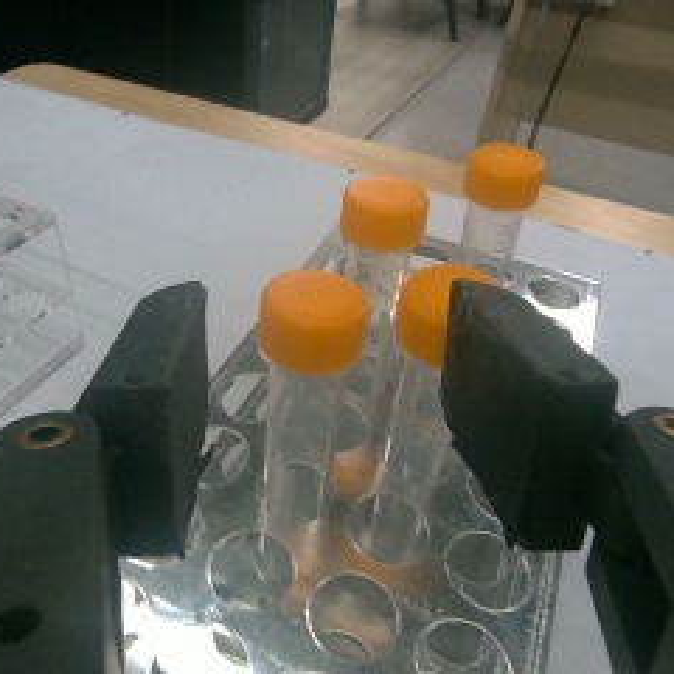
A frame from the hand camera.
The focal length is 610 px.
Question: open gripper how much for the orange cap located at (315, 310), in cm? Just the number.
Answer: 2.0

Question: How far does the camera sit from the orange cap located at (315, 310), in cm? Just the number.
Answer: 11.4

